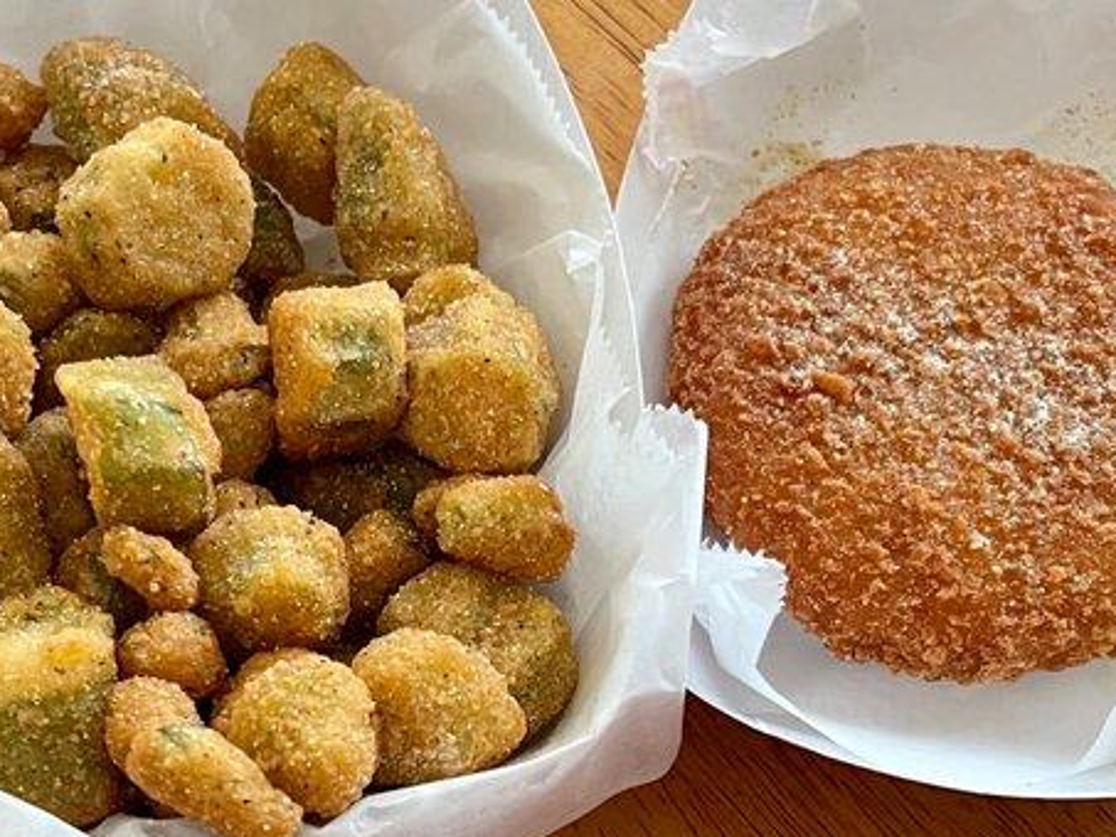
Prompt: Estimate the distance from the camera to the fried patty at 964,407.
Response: 0.498 m

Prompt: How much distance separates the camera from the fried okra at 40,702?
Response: 0.427 m

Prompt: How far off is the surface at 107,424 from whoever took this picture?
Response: 0.439 m

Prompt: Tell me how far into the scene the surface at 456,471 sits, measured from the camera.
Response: 0.465 m

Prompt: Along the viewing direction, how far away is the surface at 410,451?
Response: 0.477 m

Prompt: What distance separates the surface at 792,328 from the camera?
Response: 0.504 m

